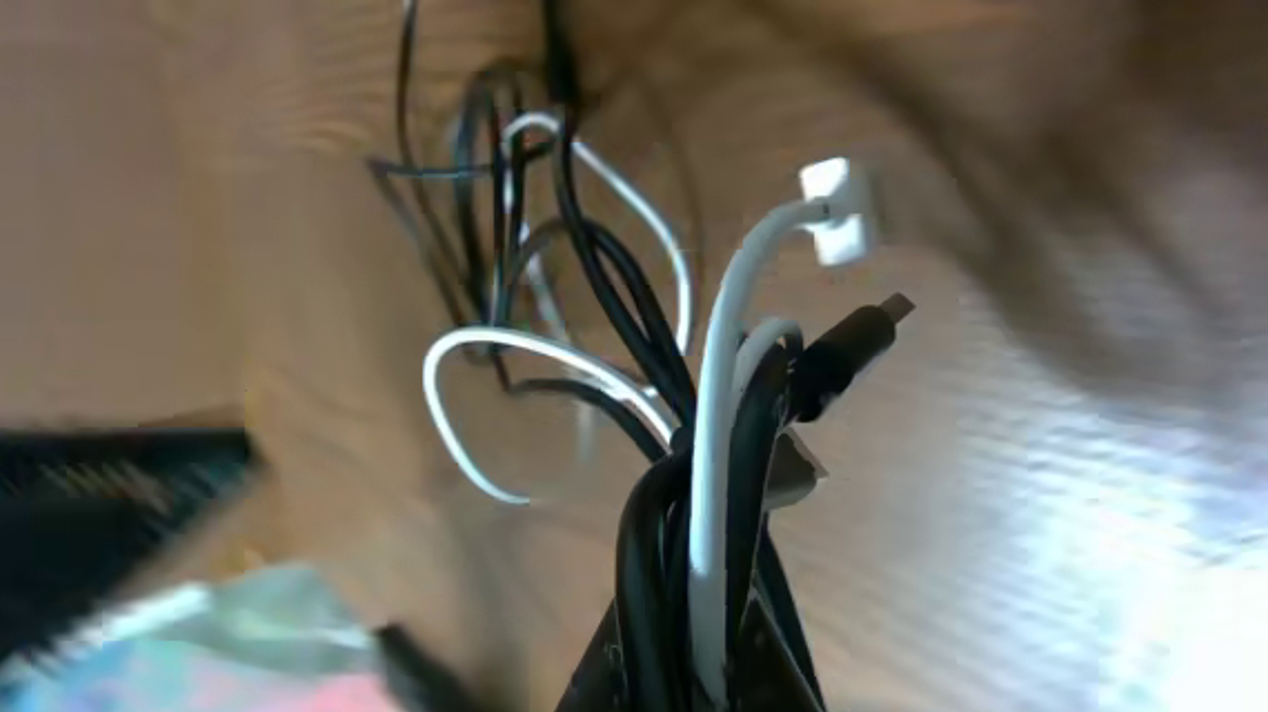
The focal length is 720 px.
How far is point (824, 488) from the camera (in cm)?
21.5
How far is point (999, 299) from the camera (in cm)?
16.2
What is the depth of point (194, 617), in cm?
86.4
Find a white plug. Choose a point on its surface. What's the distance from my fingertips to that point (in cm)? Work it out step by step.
Where the fingertips would meet: at (663, 662), depth: about 9.5 cm
White plug: at (833, 179), depth: about 18.4 cm
Ahead = object depth - fingertip depth = 18.4 - 9.5 = 8.9 cm
Right of the fingertips: about 4.3 cm
Down from the fingertips: about -9.0 cm
Total distance = sqrt(ahead^2 + right^2 + down^2) = sqrt(8.9^2 + 4.3^2 + (-9.0)^2) = 13.4 cm
